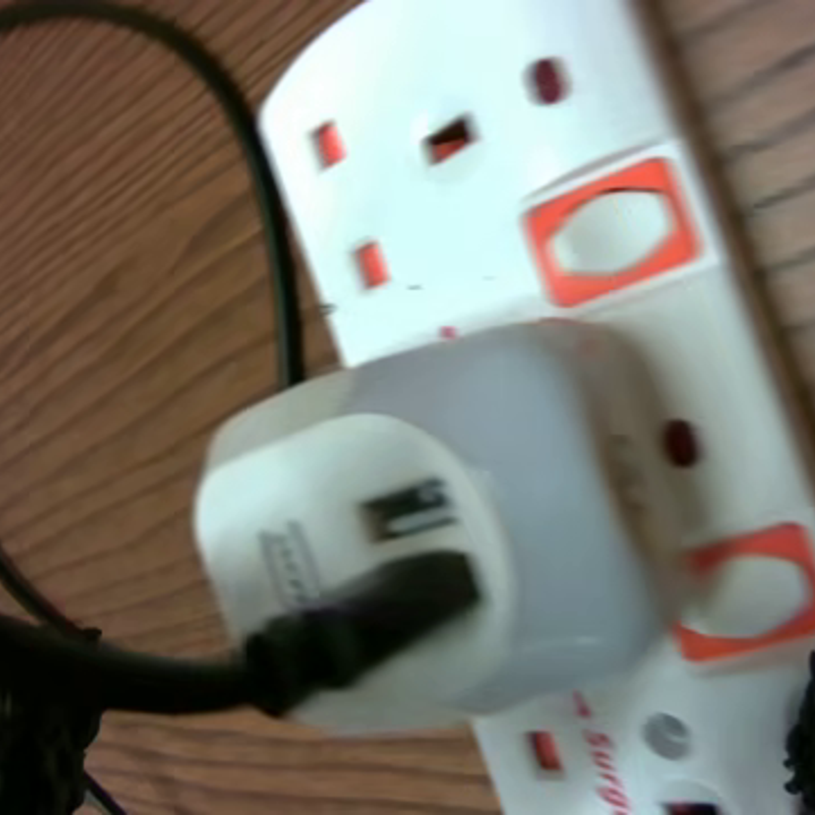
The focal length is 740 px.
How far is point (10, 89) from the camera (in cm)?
21.2
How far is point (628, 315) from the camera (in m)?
0.104
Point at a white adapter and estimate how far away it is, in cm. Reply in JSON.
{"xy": [460, 444], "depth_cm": 8.1}
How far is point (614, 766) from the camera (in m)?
0.115
